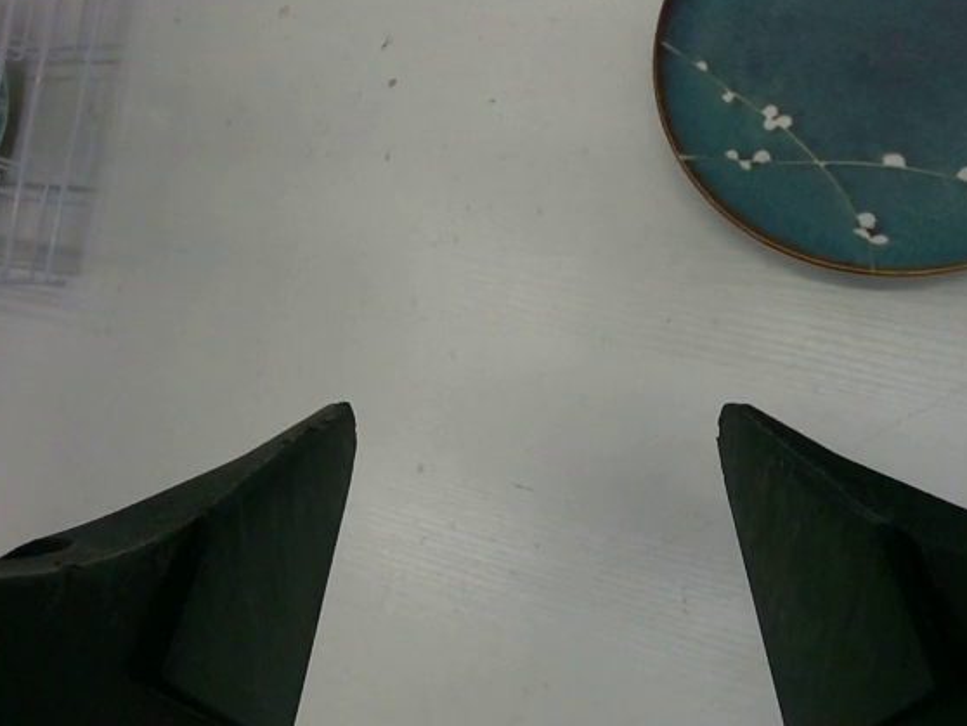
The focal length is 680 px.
Query: How far forward is the dark teal plate @ column 881, row 85, measured from the fingertips along where the gripper points (centimetres)? Round it. Spell it out.
Result: twenty centimetres
Query: Which way to the dark teal plate @ column 881, row 85 from the tool tip, left or right?
Result: right
